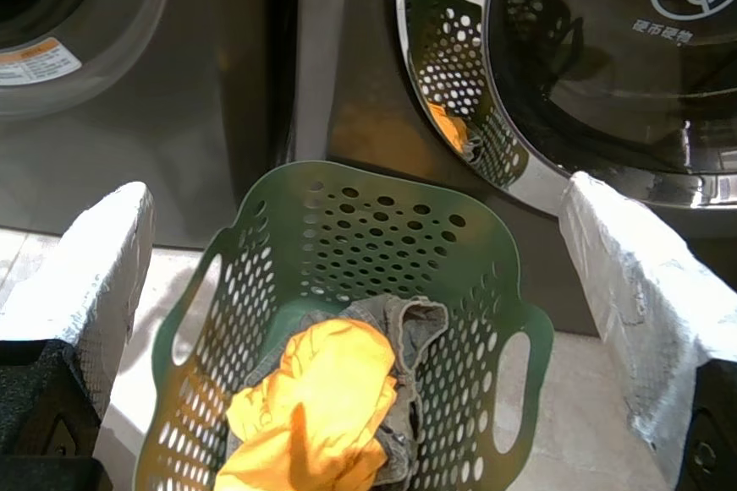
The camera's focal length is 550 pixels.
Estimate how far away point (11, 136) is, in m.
0.699
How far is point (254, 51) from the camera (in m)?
0.546
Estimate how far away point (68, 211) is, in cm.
84.6
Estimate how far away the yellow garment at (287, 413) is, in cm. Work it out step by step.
Actual size ~ 17.5 cm
Edge pixels: (231, 405), (377, 426)
Size in the image = sqrt((377 - 231)**2 + (426 - 405)**2) = 148 px
Distance from the camera = focal length * actual size / size in the image = 550 * 17.5 / 148 = 65.0 cm
